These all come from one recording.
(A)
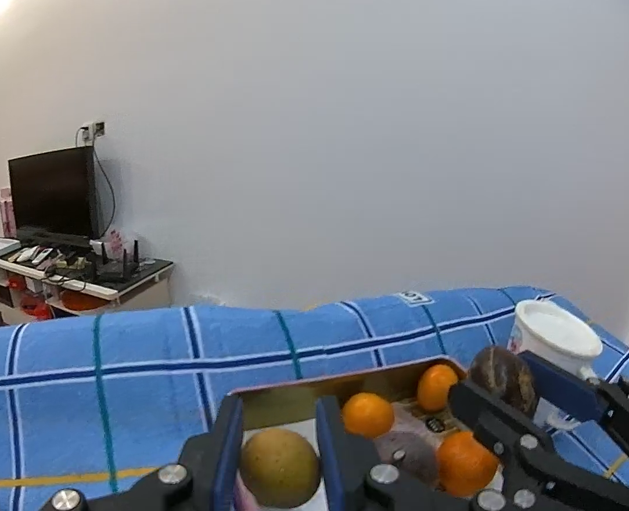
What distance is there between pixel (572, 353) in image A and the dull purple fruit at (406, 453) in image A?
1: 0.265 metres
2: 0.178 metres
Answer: 2
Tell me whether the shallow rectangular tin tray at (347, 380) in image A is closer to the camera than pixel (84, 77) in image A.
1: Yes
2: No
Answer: 1
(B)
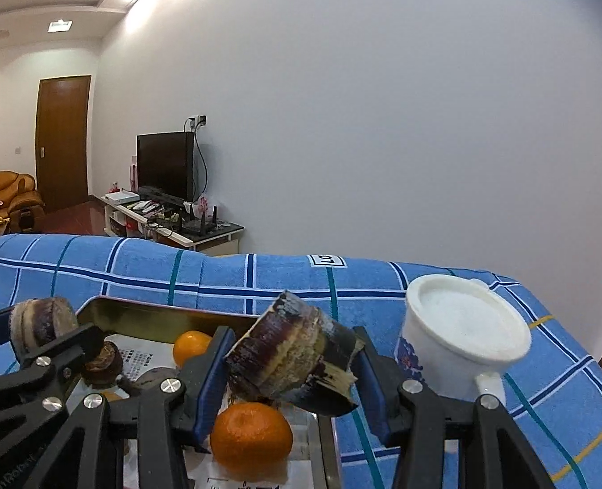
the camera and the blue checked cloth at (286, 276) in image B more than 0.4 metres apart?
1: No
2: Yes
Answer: 1
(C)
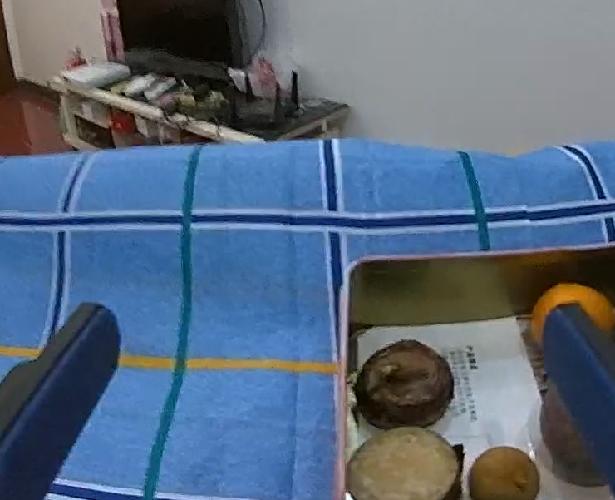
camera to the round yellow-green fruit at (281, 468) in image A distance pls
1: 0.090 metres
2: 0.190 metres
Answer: 1
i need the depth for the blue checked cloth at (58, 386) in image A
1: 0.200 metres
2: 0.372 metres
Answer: 1
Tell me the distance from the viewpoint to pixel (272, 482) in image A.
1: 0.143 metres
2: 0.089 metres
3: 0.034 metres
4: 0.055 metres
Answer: 2
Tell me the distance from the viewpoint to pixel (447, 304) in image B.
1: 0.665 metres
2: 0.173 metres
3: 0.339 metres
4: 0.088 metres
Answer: 2
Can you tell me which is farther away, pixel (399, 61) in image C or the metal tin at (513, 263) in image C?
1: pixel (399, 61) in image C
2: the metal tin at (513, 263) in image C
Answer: 1
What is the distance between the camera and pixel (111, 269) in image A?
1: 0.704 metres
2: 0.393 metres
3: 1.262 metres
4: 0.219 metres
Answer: 3
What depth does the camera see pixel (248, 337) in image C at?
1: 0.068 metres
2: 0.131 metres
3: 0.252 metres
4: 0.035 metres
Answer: 3
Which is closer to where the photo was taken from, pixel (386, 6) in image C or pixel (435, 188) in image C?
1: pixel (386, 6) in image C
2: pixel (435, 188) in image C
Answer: 2
